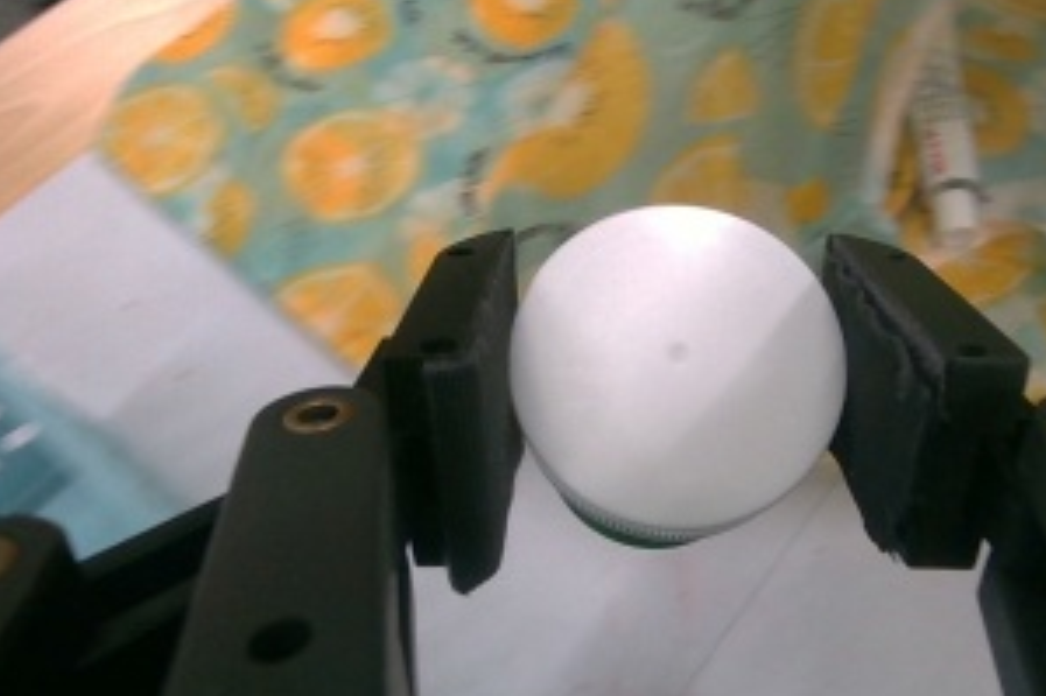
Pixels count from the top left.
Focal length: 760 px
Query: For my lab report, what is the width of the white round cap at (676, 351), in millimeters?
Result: about 37 millimeters
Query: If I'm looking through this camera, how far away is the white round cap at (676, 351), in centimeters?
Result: about 8.0 centimeters
